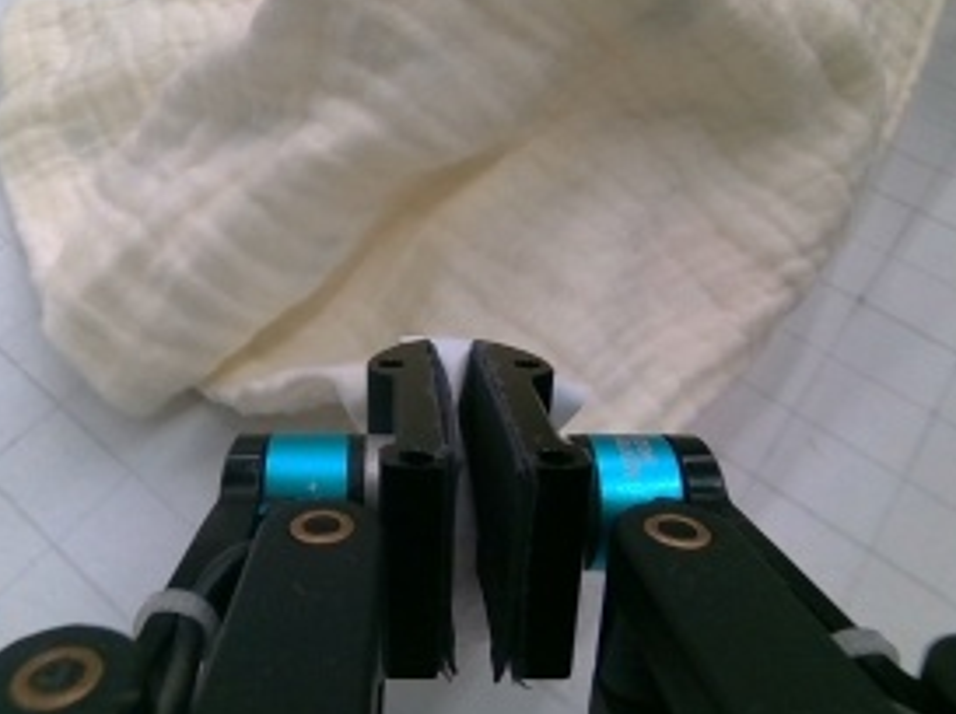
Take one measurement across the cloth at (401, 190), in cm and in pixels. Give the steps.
Actual span: about 18.5 cm
Edge pixels: (8, 190), (856, 190)
Span in the image = 856 - 8 = 848 px
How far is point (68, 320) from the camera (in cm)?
15.2
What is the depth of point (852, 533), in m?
0.148
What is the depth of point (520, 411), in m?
0.087
